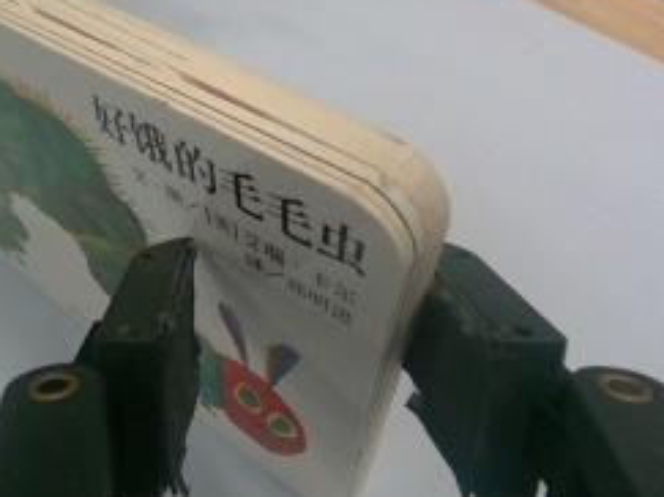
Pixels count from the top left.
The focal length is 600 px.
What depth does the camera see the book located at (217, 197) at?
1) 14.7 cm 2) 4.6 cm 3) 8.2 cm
3) 8.2 cm
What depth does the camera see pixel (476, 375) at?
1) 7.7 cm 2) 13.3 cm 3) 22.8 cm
1) 7.7 cm
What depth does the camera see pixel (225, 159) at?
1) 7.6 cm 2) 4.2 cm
1) 7.6 cm
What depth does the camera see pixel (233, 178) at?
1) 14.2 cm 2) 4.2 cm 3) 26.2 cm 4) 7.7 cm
4) 7.7 cm
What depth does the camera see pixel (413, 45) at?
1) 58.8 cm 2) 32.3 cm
2) 32.3 cm
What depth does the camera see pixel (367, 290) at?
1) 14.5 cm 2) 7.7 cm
2) 7.7 cm
